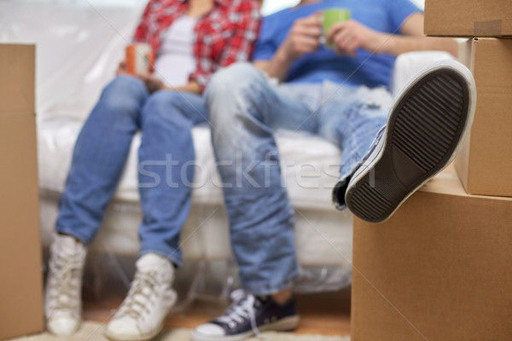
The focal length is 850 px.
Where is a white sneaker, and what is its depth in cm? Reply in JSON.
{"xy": [414, 141], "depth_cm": 151.6}
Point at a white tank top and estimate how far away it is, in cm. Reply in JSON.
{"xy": [177, 53], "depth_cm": 240.6}
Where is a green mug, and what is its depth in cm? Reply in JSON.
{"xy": [333, 20], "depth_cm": 211.1}
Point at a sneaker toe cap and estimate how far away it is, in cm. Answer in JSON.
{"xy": [123, 327], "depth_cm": 188.3}
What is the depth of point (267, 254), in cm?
195.5
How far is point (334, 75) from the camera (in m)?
2.232
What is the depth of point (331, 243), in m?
2.064
